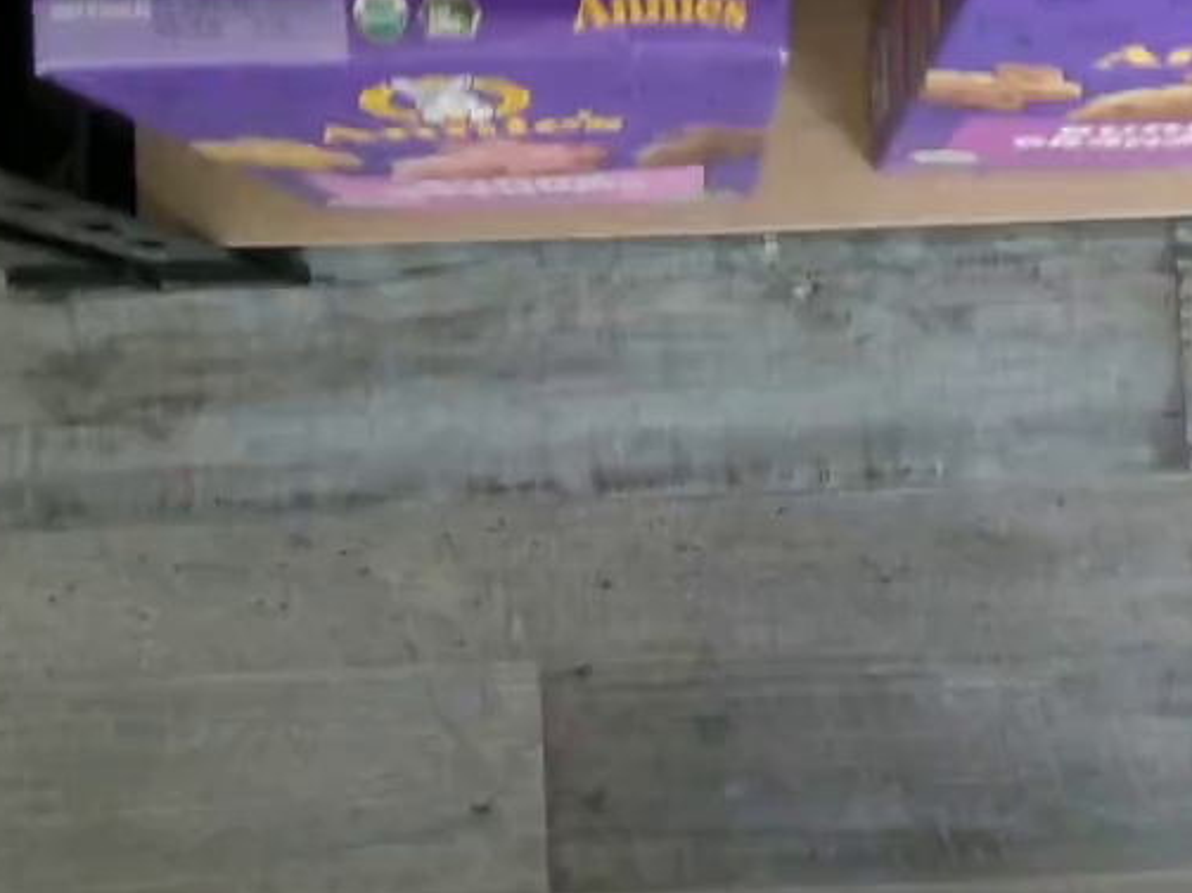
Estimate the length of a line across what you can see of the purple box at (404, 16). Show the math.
Real size: about 13.4 cm
Endpoints: (36, 16), (787, 16)
Apparent size = 787 - 36 = 751 px
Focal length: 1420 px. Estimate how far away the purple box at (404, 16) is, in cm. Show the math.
Distance from the camera = focal length * real size / apparent size = 1420 * 13.4 / 751 = 25.3 cm
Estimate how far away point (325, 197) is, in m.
0.413
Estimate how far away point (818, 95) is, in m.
0.456
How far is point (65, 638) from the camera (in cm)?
53.0
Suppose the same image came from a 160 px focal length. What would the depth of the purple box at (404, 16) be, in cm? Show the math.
Distance from the camera = focal length * real size / apparent size = 160 * 13.4 / 751 = 2.9 cm
